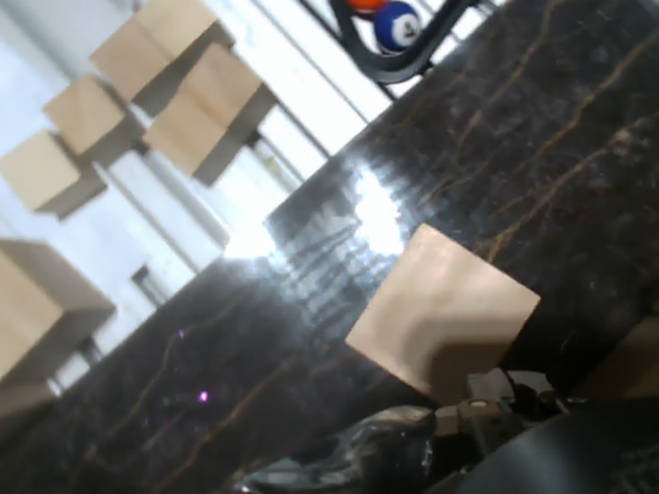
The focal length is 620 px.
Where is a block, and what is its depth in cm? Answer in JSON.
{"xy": [448, 310], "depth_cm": 25.5}
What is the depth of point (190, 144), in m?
0.294
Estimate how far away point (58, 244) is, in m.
0.320
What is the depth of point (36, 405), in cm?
29.8
